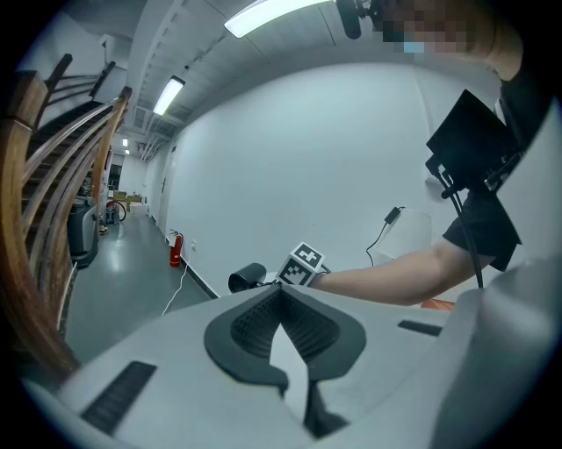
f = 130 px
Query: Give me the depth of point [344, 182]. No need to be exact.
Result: 58 cm
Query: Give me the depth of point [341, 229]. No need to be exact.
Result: 58 cm
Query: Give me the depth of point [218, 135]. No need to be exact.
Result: 119 cm
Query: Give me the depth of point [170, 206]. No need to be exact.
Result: 180 cm
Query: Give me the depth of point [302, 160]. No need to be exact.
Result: 70 cm
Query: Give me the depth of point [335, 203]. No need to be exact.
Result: 60 cm
